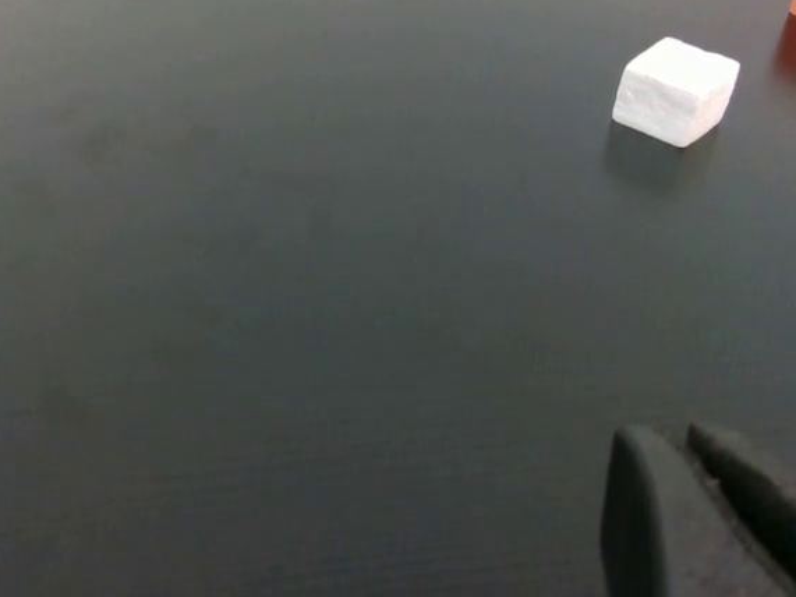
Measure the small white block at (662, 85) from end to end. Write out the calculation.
Actual size ≈ 4.4 cm
Edges: (625, 71), (724, 110)
Size in pixels = √((724 - 625)² + (110 - 71)²) = 106 px
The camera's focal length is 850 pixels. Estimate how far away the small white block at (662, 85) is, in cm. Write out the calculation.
Distance from the camera = focal length · actual size / size in pixels = 850 · 4.4 / 106 = 35.3 cm
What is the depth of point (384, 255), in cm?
29.3
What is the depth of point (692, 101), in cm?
33.9
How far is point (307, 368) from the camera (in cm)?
25.1
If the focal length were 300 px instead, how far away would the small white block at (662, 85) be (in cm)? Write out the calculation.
Distance from the camera = focal length · actual size / size in pixels = 300 · 4.4 / 106 = 12.5 cm
